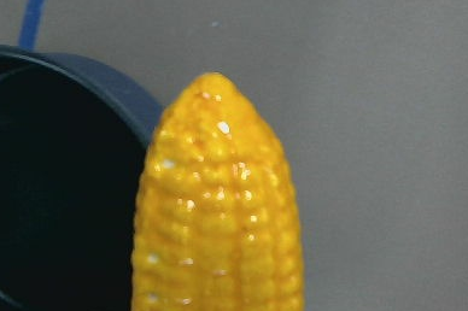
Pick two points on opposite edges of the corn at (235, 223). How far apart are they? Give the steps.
Real size ≈ 3.8 cm
Edges: (135, 223), (298, 223)
Size in pixels = 298 - 135 = 163 px
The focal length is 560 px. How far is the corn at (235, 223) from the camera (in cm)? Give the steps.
Distance = focal length · real size / size in pixels = 560 · 3.8 / 163 = 13.1 cm
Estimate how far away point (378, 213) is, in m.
0.299
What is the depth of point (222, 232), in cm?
12.3
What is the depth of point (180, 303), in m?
0.124
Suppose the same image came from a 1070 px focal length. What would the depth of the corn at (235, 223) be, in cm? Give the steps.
Distance = focal length · real size / size in pixels = 1070 · 3.8 / 163 = 24.9 cm
